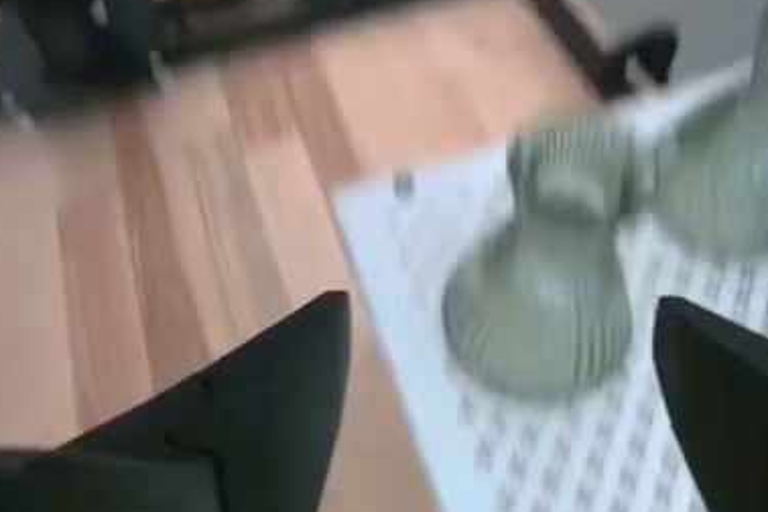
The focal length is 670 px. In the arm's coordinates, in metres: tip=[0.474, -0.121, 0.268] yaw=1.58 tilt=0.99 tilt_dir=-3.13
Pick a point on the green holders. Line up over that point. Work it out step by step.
Green holders: at (553, 269)
Spot straight below the gripper: (476, 496)
Gap right in the picture ≈ 0.024 m
Gap up in the picture ≈ 0.059 m
Picture right, in the arm's axes = (cos(yaw), sin(yaw)) = (cos(1.58), sin(1.58)) = (-0.009, 1.000)
Picture up, in the arm's axes = (-sin(yaw), cos(yaw)) = (-1.000, -0.009)
Move = gap right × picture right + gap up × picture up = 0.024 × (-0.009, 1.000) + 0.059 × (-1.000, -0.009) = (-0.059, 0.023) m
Goal = tip + move = (0.474, -0.121) + (-0.059, 0.023) = (0.415, -0.098) m
Distance to move = √((-0.059)² + 0.023²) = 0.063 m
Lined up to begin with (within 0.02 m)? 0.063 ≥ 0.02, so no
